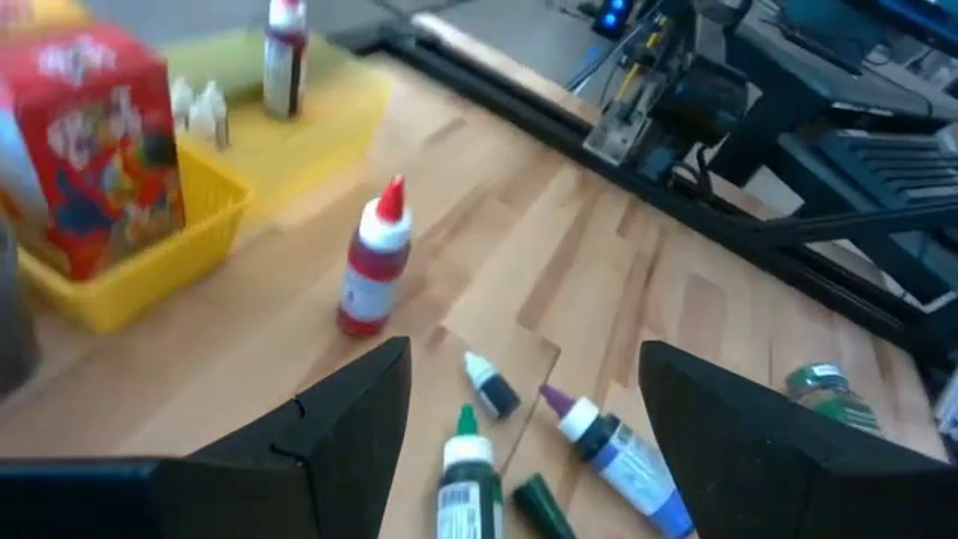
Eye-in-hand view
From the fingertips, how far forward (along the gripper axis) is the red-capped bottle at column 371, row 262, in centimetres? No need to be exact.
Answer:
16
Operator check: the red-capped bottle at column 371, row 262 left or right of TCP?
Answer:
left
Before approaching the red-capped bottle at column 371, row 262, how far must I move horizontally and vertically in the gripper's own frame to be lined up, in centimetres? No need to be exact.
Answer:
left 7; down 3
